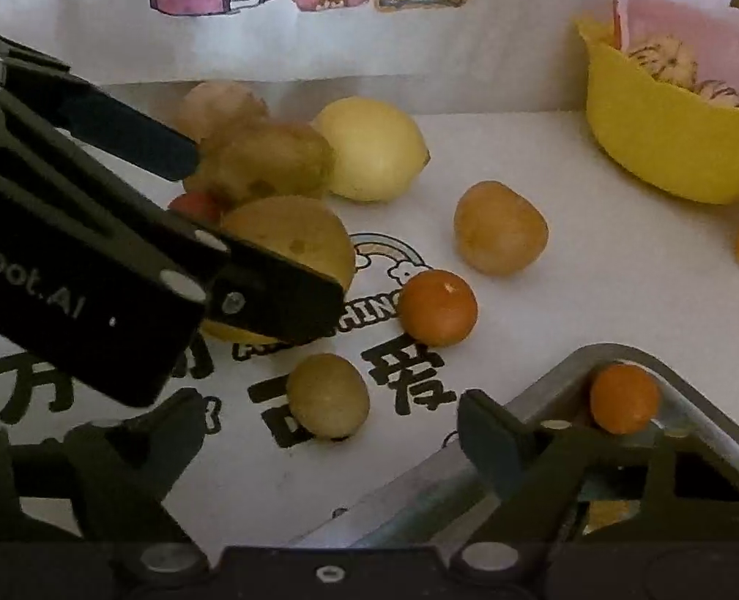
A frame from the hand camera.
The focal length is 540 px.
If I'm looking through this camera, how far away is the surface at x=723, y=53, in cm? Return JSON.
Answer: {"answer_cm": 32.3}
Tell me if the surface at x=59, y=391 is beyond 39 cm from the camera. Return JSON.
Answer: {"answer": false}
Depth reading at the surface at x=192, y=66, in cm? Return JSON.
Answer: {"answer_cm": 27.4}
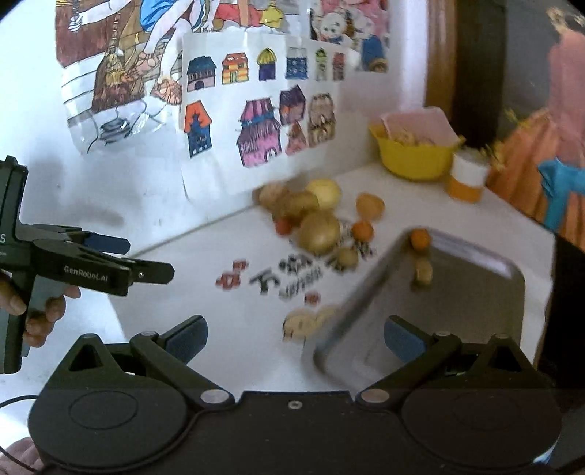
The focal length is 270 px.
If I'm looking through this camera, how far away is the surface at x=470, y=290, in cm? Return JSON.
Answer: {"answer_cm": 30.4}
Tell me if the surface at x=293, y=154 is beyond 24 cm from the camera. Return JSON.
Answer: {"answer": true}
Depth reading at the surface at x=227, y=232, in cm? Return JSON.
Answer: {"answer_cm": 41.6}
